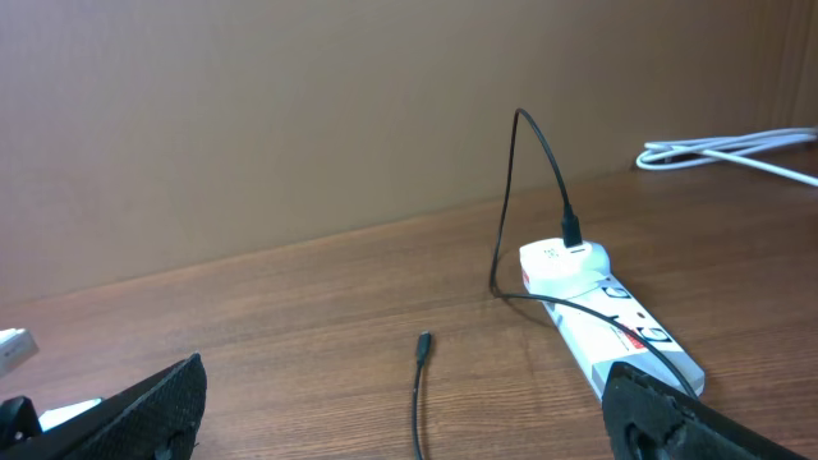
Q: How far off is the white adapter at pixel (566, 272) from the hand's fingertips?
A: about 27.1 cm
